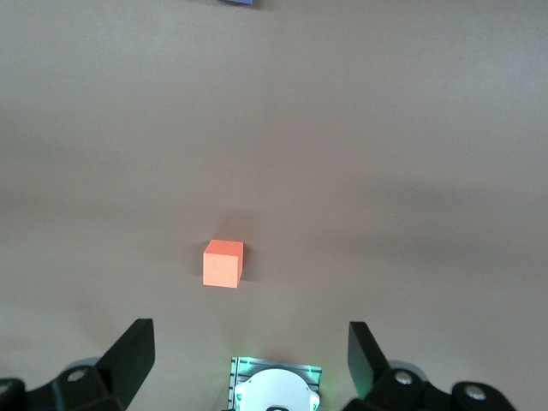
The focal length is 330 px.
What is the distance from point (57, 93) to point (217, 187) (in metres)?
0.305

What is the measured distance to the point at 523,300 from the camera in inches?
24.41

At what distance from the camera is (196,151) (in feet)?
1.857

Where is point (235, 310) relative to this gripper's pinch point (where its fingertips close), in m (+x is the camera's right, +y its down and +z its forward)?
(-0.072, 0.148, 0.501)

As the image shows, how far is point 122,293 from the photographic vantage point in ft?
2.185

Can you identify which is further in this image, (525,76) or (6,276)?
(6,276)

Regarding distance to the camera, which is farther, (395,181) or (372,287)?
(372,287)

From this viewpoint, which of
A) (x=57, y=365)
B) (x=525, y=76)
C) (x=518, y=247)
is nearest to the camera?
(x=525, y=76)

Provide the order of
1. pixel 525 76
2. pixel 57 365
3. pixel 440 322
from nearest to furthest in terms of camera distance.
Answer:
pixel 525 76, pixel 440 322, pixel 57 365

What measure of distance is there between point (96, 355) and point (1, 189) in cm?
39.3

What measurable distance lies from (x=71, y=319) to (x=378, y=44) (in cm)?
78.6

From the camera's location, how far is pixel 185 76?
0.528 metres

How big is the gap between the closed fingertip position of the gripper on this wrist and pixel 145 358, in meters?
0.051

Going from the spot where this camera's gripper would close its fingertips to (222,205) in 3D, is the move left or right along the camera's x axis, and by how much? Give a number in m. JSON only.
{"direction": "left", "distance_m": 0.086}

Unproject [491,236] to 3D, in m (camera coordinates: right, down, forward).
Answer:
(0.384, 0.053, 0.585)

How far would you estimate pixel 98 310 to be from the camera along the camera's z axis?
0.682 m

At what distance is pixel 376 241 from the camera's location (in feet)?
1.971

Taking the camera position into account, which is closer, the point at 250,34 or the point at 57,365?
the point at 250,34

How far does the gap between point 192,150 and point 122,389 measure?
0.484m

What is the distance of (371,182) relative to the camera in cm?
56.7

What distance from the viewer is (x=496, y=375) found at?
67.8cm

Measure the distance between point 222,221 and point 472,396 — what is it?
0.535m

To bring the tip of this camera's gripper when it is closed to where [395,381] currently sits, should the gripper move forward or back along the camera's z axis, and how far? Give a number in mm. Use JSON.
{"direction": "back", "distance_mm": 62}

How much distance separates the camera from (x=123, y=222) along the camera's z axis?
24.26 inches

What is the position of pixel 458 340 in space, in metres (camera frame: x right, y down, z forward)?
(0.364, 0.267, 0.656)

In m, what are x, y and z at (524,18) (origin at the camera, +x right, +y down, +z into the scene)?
(0.360, -0.273, 0.477)

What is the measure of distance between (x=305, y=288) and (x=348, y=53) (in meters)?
0.419
